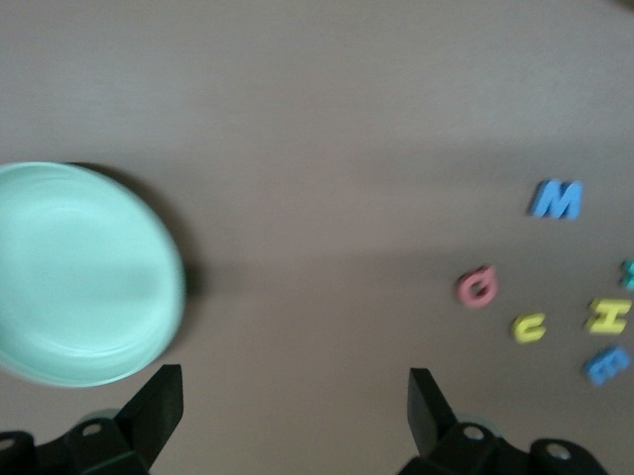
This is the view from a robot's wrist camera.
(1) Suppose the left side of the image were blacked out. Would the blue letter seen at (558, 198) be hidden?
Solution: No.
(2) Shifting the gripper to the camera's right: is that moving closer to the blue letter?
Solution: Yes.
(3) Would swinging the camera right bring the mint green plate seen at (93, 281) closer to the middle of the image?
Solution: No.
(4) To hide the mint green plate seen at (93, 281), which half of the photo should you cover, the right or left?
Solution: Left.
